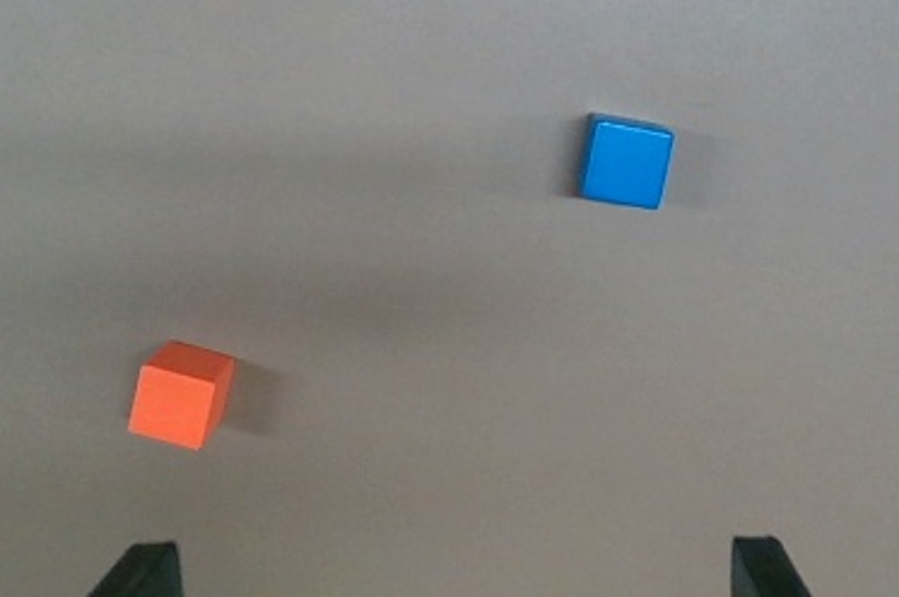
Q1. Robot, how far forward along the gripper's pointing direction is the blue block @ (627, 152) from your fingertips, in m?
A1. 0.425 m forward.

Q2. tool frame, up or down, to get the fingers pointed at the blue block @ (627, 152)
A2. It's up in the gripper's frame.

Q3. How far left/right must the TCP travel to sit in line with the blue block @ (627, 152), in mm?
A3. Close to 82 mm to the right.

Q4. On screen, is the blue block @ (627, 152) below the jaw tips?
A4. No.

